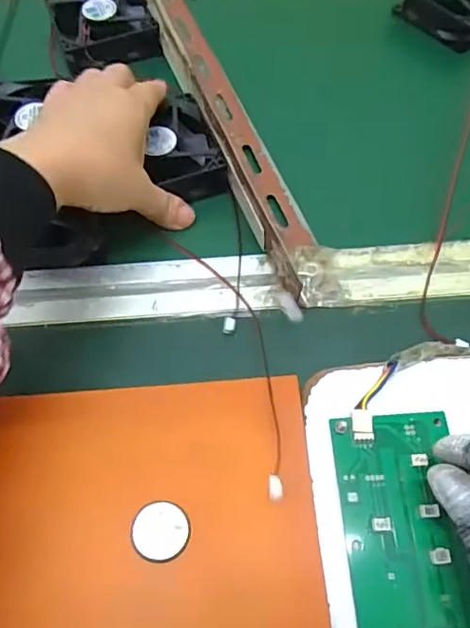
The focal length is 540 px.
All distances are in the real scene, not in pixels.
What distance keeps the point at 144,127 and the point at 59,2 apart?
21.3cm

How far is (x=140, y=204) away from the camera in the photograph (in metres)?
0.356

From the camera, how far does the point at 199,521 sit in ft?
0.895

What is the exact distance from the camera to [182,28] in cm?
48.2

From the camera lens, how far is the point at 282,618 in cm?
25.5

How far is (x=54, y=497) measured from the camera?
10.76 inches

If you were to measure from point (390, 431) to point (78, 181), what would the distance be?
0.223 metres

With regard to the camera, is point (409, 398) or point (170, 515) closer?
point (170, 515)

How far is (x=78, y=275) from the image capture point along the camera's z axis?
366 mm

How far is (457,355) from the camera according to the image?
0.322 meters

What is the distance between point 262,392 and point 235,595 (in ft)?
0.346

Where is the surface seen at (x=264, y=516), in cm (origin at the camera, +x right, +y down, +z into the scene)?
(1.5, 10.5, 27.4)

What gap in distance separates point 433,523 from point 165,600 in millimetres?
141

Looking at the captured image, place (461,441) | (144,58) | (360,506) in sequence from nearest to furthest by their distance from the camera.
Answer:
(461,441) → (360,506) → (144,58)

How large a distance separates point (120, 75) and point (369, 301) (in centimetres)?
22.9

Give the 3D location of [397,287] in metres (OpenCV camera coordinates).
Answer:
(0.108, -0.017, 0.362)

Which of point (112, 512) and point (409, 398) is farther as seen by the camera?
point (409, 398)

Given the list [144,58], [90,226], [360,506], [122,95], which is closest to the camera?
[360,506]

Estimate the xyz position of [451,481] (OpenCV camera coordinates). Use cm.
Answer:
(10.1, 7.8, 24.9)

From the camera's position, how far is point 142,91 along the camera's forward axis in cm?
36.2

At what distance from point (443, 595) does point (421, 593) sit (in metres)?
0.011

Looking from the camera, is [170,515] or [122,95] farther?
[122,95]

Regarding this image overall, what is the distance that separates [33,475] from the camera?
27.6 centimetres
